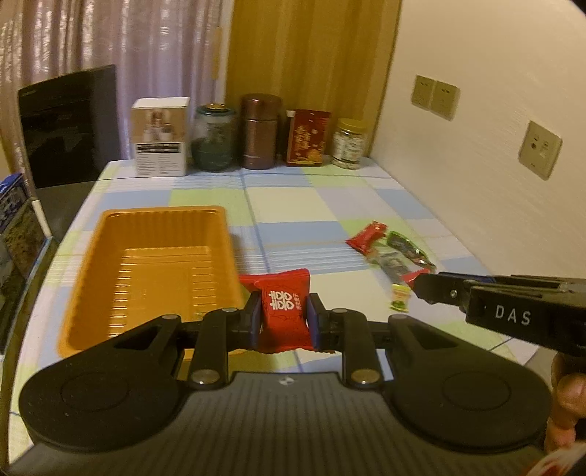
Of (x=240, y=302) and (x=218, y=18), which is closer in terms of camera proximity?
(x=240, y=302)

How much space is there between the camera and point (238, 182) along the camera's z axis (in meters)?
0.664

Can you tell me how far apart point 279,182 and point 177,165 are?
0.856ft

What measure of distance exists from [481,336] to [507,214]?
26.8 centimetres

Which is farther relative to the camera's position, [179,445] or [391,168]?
[391,168]

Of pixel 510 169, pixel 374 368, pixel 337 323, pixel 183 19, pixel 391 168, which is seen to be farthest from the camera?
pixel 183 19

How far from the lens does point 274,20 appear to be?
0.574 meters

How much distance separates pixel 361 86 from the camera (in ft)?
2.489

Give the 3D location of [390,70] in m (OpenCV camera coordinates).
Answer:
(0.343, -0.530, 0.736)

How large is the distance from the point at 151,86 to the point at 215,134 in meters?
1.043

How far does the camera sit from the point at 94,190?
547 mm

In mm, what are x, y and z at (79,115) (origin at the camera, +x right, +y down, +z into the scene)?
(-640, -363, 614)

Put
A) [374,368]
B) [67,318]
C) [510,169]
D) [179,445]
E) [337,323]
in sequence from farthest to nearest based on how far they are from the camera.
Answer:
[510,169] > [67,318] > [337,323] > [374,368] > [179,445]

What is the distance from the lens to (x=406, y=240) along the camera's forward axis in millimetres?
488

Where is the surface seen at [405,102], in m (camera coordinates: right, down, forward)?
(0.362, -0.390, 0.703)

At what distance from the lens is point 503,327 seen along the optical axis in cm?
9.6

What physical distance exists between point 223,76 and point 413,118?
1.835 feet

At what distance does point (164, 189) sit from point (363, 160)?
2.096 feet

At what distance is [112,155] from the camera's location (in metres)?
0.849

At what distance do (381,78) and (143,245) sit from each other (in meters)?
0.830

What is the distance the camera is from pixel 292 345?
13.6 centimetres

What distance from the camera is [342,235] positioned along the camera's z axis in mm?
532

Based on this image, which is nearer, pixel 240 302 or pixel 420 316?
pixel 240 302
